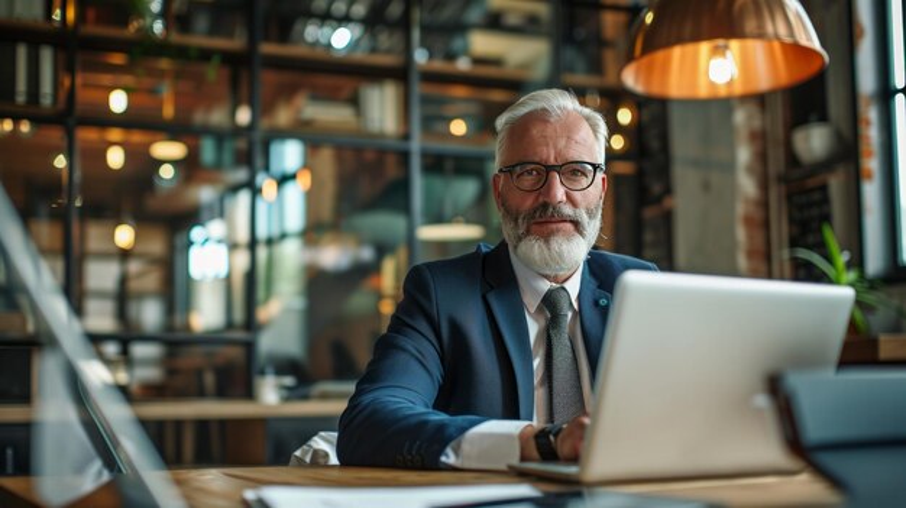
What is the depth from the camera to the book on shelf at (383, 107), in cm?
613.7
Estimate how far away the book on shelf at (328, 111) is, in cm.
600.4
